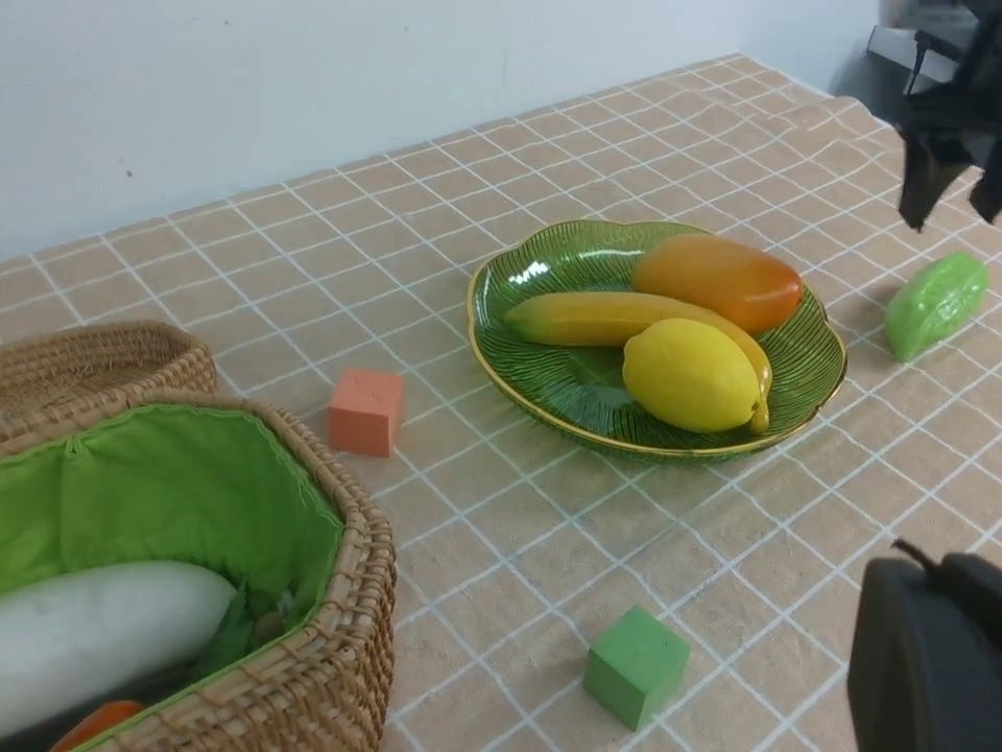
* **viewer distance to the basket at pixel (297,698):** 13 inches.
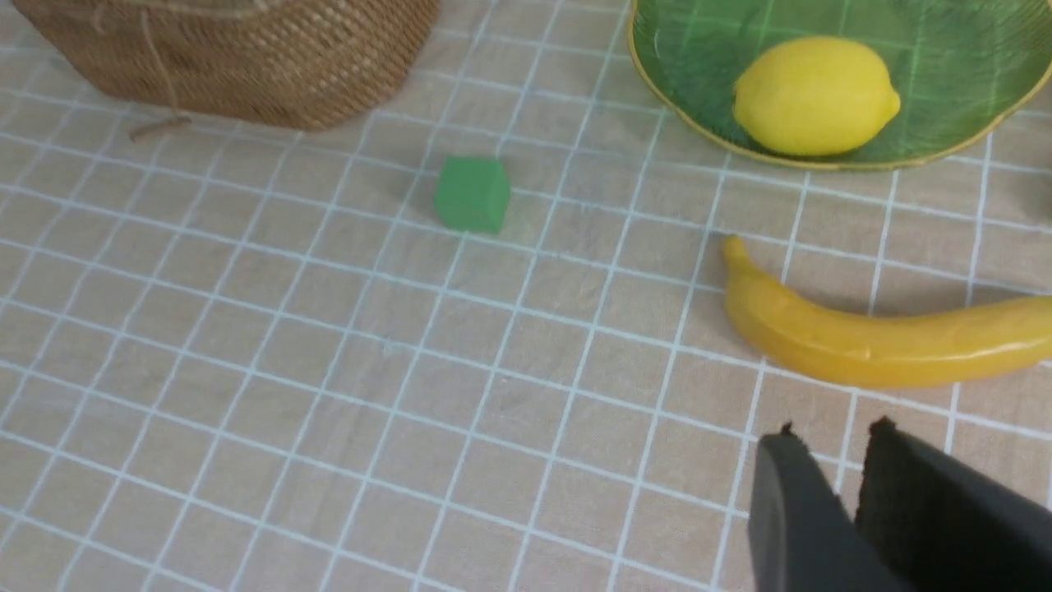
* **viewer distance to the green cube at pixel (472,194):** 17 inches.
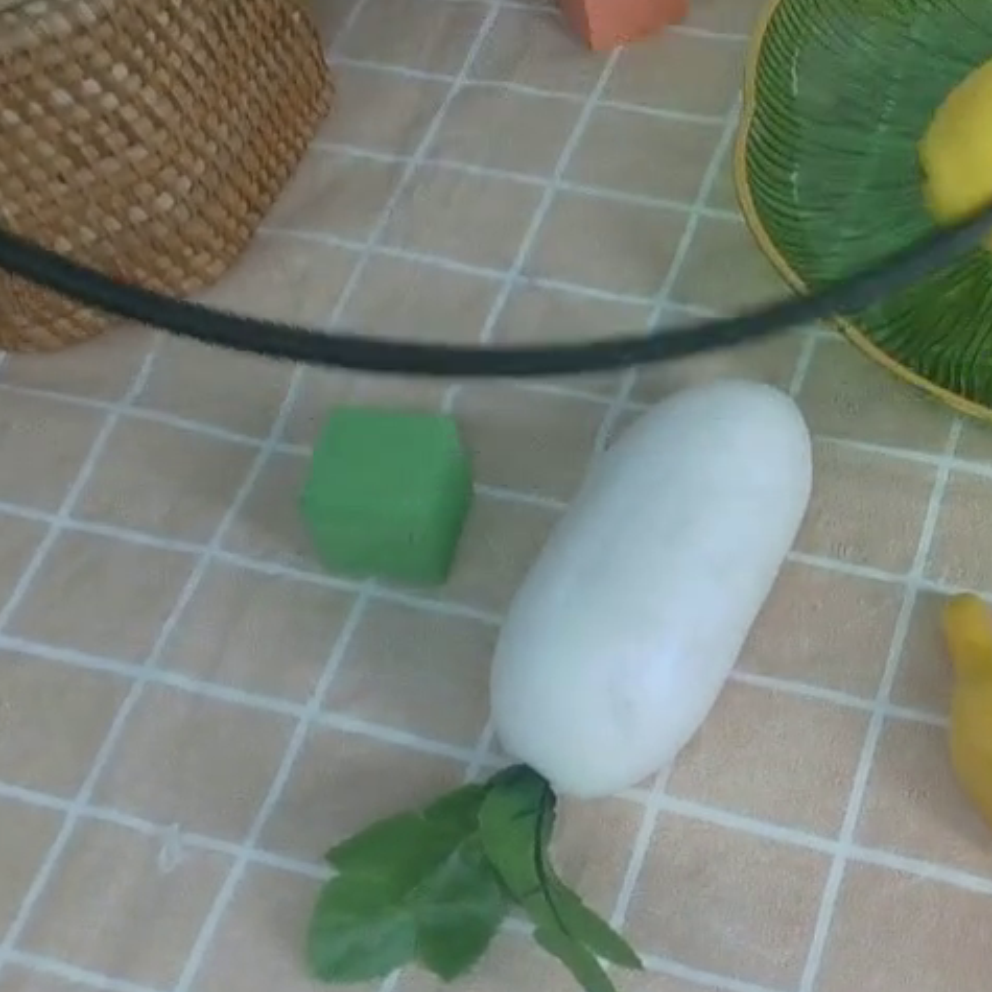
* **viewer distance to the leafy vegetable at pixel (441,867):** 18 inches.
